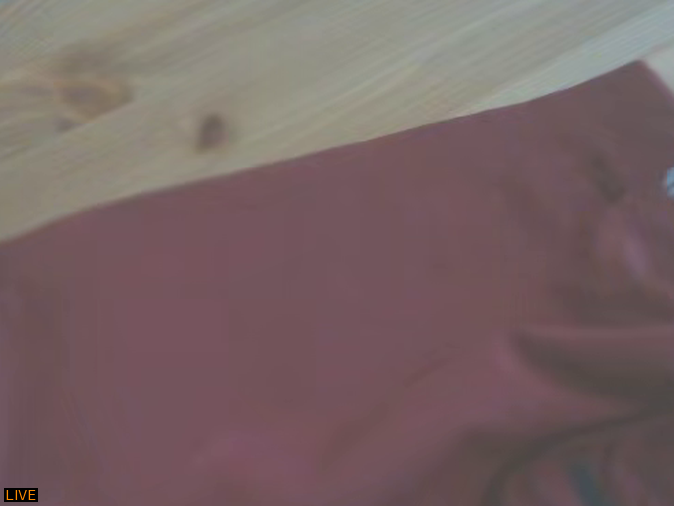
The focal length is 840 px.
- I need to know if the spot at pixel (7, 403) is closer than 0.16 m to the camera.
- Nope
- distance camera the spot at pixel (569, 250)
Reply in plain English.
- The image puts the spot at pixel (569, 250) at a depth of 0.342 m.
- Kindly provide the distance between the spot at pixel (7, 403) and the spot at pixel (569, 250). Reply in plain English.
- The distance from the spot at pixel (7, 403) to the spot at pixel (569, 250) is 0.228 m.
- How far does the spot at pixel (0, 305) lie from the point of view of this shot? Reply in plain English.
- Relative to the camera, the spot at pixel (0, 305) sits at a depth of 0.344 m.
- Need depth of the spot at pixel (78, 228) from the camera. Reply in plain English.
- Seen from the camera, the spot at pixel (78, 228) lies at a depth of 0.359 m.
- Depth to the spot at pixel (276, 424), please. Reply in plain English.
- In this image, the depth of the spot at pixel (276, 424) is roughly 0.306 m.
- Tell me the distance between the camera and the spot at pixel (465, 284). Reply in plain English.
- The image puts the spot at pixel (465, 284) at a depth of 0.338 m.
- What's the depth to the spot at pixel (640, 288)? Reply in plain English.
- The camera sees the spot at pixel (640, 288) at a depth of 0.326 m.
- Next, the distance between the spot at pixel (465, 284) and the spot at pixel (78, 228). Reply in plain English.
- Measured point to point, the spot at pixel (465, 284) and the spot at pixel (78, 228) are 0.165 m apart.
